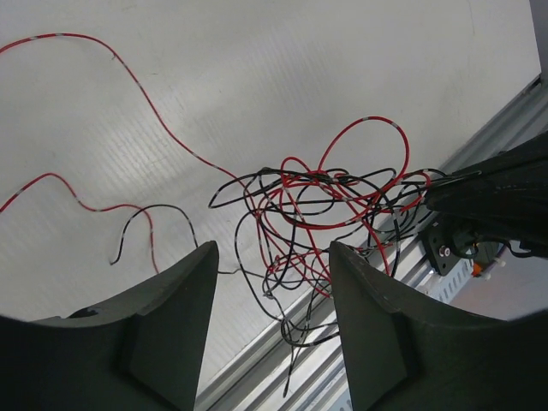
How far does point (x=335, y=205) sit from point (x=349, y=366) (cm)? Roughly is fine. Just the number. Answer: 23
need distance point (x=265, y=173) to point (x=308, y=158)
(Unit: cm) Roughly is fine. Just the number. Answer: 5
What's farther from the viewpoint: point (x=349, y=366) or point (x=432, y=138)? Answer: point (x=432, y=138)
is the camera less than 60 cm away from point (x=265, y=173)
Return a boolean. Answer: true
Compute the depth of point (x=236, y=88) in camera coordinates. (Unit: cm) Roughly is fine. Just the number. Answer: 26
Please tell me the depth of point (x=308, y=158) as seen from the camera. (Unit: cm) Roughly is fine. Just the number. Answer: 30
